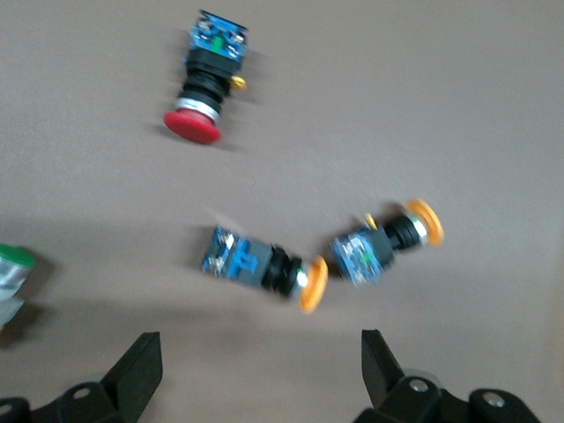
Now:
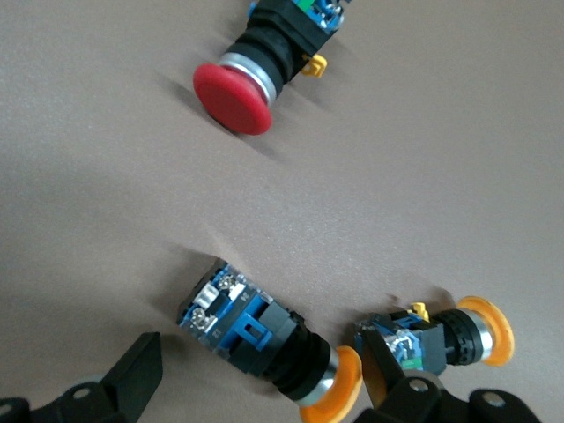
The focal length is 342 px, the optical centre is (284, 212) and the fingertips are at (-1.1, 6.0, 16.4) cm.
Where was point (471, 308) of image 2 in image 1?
[410, 209]
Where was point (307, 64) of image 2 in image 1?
[232, 84]
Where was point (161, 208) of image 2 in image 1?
[174, 206]
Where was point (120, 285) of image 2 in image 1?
[166, 260]
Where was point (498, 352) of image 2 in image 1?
[432, 234]
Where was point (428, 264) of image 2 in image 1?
[374, 188]
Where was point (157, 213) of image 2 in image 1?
[173, 210]
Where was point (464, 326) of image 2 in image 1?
[402, 223]
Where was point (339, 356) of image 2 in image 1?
[311, 264]
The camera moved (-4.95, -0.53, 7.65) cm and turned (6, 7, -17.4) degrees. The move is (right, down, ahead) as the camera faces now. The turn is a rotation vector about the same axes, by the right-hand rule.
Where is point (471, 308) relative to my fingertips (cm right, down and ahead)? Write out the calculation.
Match in image 1: (410, 209)
Lens distortion: small
With the camera's turn undone = (410, 209) rotated by (-6, -7, 17.4) degrees = (356, 275)
Disparity in x = 356 - 471 = -115 px
Pixels from centre = 356 - 284 = 72 px
Depth = (focal length × move right - pixels from centre × move ahead) / disparity = (342 × (-4.95) - 72 × 7.65) / (-115) = (-1692.9 - 550.8) / (-115) = -2243.7 / (-115) = 19.5 cm
Right of the camera = (x - centre x) × depth / focal length = (471 - 284) × 19.5 / 342 = 10.7 cm
Down from the camera = (y - centre y) × depth / focal length = (308 - 212) × 19.5 / 342 = 5.5 cm
Offset = (right, down, depth) - fingertips = (10.7, 5.5, 19.5) - (-1.1, 6.0, 16.4) = (11.8, -0.5, 3.1) cm
Between the fingers? no
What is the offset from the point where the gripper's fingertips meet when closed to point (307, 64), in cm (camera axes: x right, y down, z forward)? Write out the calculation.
Match in image 1: (232, 84)
Lens distortion: small
With the camera's turn undone = (232, 84) rotated by (-6, -7, 17.4) degrees = (227, 105)
Disparity in x = 227 - 307 = -80 px
Pixels from centre = 227 - 284 = -57 px
Depth = (focal length × move right - pixels from centre × move ahead) / disparity = (342 × (-4.95) - (-57) × 7.65) / (-80) = (-1692.9 - (-436.05)) / (-80) = -1256.85 / (-80) = 15.7 cm
Right of the camera = (x - centre x) × depth / focal length = (307 - 284) × 15.7 / 342 = 1.1 cm
Down from the camera = (y - centre y) × depth / focal length = (64 - 212) × 15.7 / 342 = -6.8 cm
Offset = (right, down, depth) - fingertips = (1.1, -6.8, 15.7) - (-1.1, 6.0, 16.4) = (2.2, -12.8, -0.7) cm
Between the fingers? no
